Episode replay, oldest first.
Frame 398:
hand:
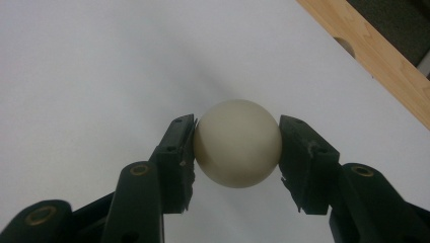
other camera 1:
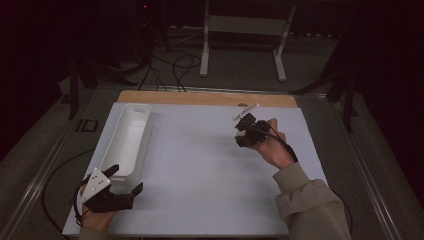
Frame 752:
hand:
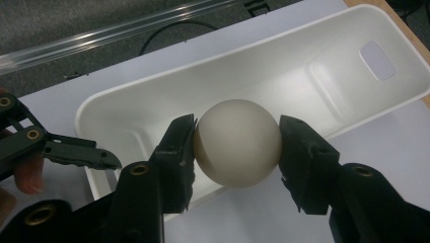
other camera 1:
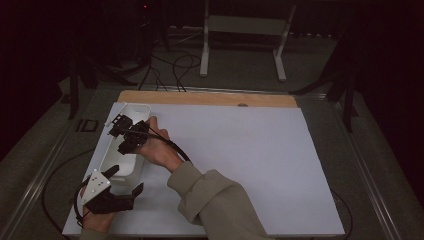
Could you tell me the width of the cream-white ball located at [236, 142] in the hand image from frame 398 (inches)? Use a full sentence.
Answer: The cream-white ball located at [236, 142] in the hand image from frame 398 is roughly 1.4in across.
